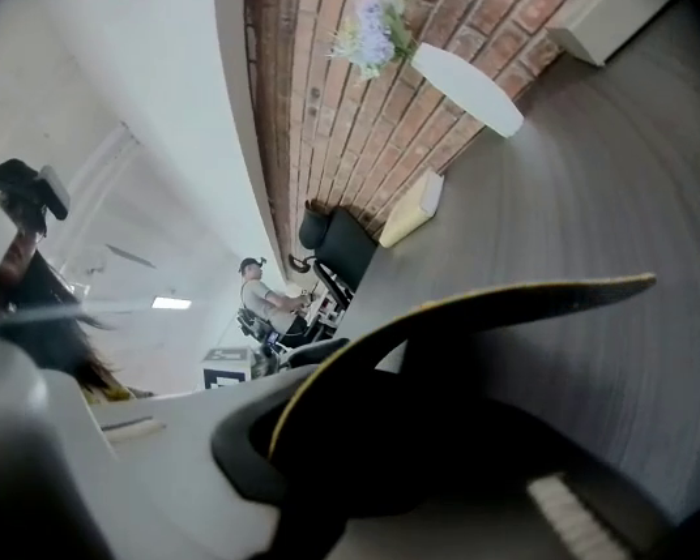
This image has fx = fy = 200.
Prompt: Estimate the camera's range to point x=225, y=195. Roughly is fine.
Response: Point x=225, y=195 appears at a camera distance of 42 in.

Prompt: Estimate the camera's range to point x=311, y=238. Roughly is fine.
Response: Point x=311, y=238 appears at a camera distance of 44 in.

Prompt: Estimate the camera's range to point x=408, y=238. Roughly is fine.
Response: Point x=408, y=238 appears at a camera distance of 21 in.

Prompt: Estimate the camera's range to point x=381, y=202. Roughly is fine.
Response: Point x=381, y=202 appears at a camera distance of 31 in.

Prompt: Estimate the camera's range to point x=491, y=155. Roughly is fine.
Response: Point x=491, y=155 appears at a camera distance of 11 in.

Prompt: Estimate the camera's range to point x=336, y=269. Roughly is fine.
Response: Point x=336, y=269 appears at a camera distance of 49 in.

